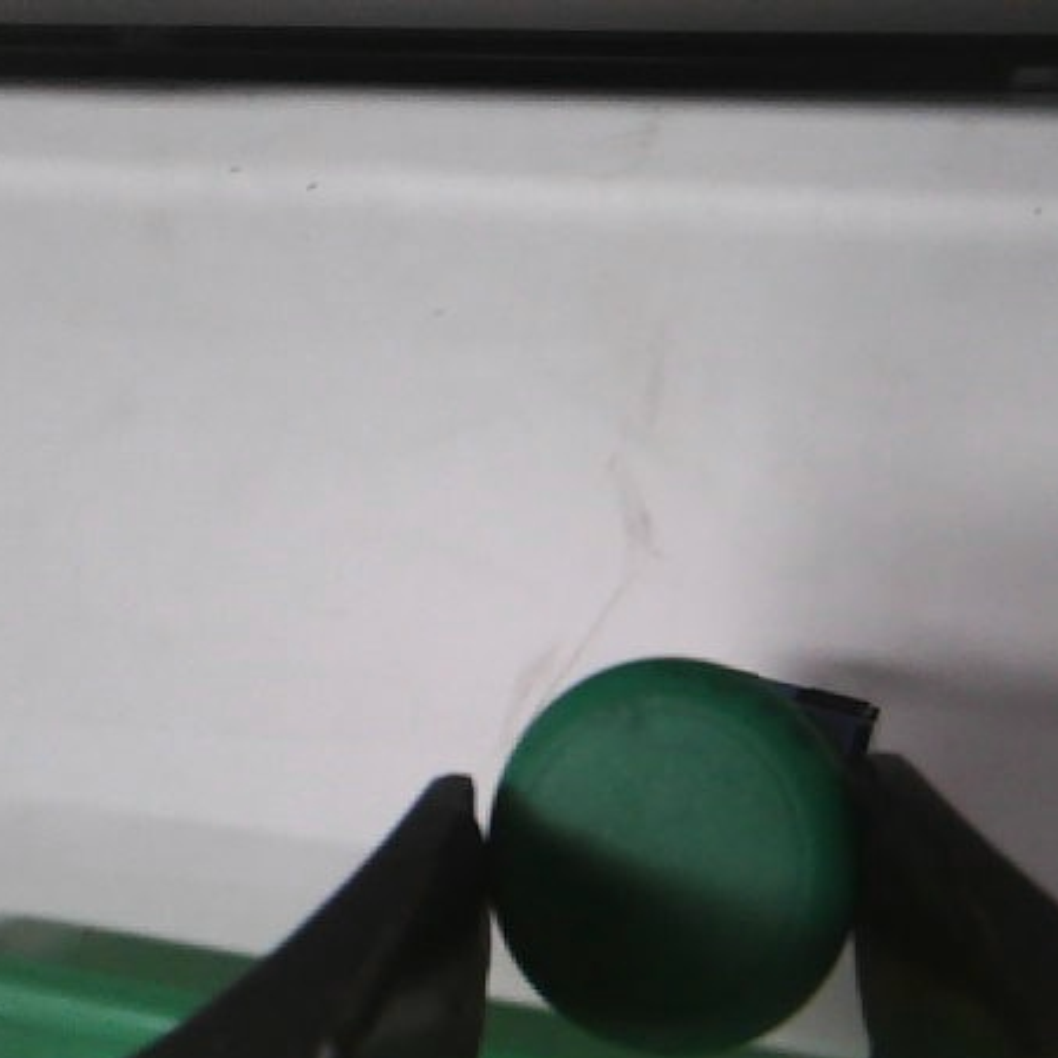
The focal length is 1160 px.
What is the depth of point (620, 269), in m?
0.23
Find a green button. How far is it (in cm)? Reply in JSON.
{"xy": [672, 823], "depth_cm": 11.3}
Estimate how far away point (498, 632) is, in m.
0.23
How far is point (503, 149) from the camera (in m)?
0.24
